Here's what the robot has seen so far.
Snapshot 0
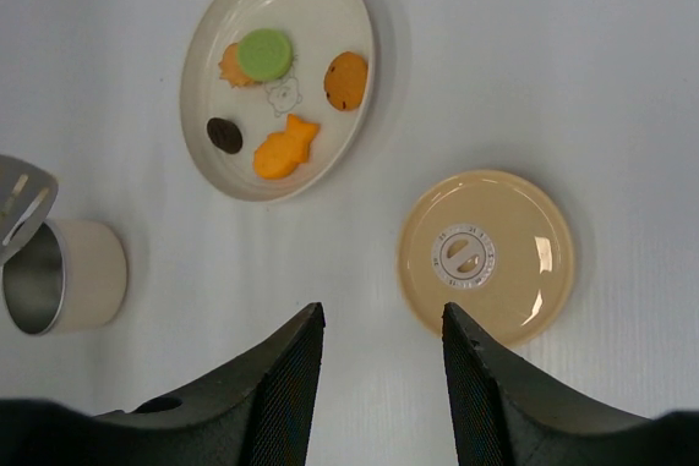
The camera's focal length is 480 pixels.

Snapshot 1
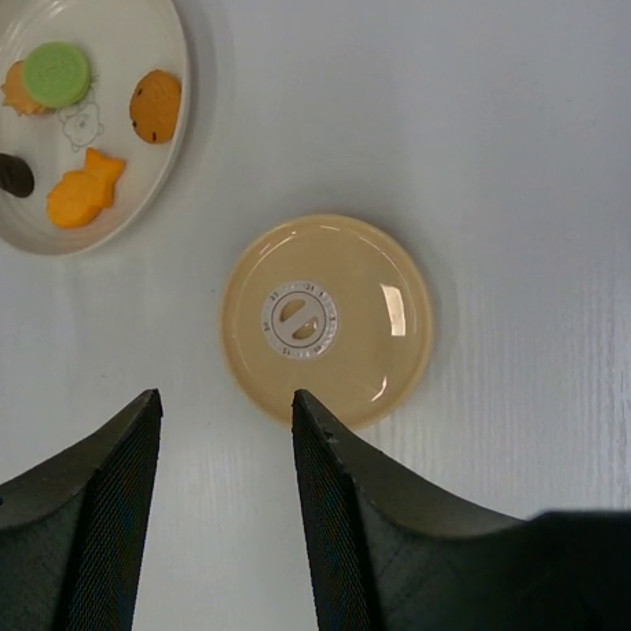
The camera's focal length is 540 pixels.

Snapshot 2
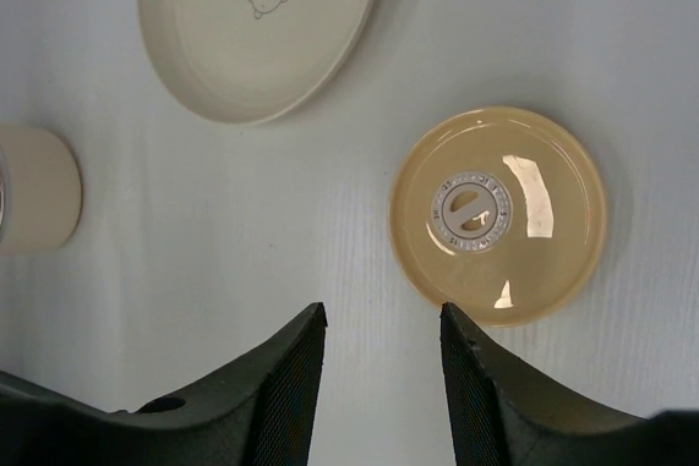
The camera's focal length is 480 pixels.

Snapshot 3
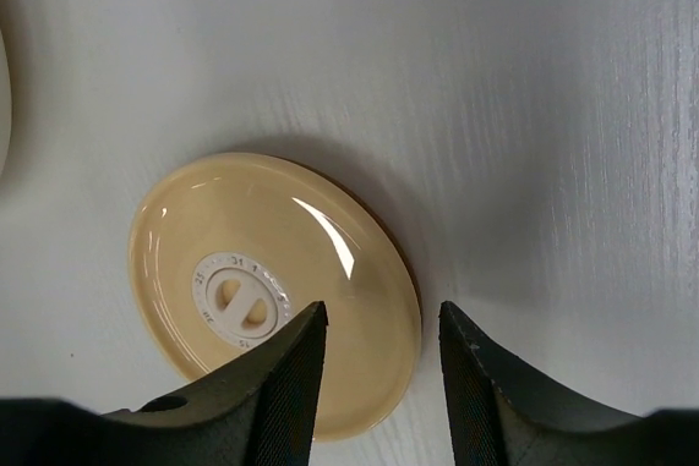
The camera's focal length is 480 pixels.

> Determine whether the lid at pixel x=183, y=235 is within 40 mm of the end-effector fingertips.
Nope.
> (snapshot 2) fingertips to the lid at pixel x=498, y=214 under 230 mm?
Yep.
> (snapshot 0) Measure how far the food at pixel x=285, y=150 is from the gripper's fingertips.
256 mm.
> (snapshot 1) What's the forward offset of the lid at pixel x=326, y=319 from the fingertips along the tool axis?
105 mm.
